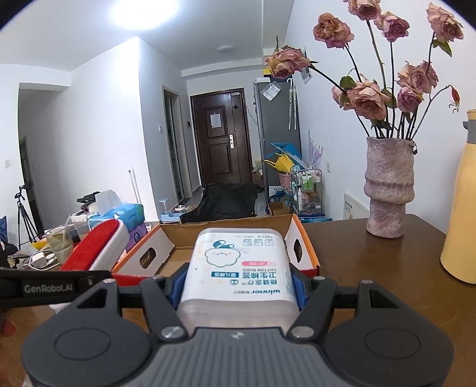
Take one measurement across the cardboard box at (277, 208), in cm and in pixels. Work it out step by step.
Real size ≈ 20.6 cm
Opposite edges: (269, 210), (288, 207)
Size in the image = √((288 − 269)² + (210 − 207)²) = 19 px
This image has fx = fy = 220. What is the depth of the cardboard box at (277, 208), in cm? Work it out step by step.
Distance = focal length × real size / size in the image = 220 × 20.6 / 19 = 238.5 cm
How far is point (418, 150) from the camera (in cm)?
57.7
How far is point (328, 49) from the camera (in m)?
1.16
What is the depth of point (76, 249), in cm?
18.7
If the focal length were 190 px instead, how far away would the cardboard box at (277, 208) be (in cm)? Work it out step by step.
Distance = focal length × real size / size in the image = 190 × 20.6 / 19 = 206.0 cm
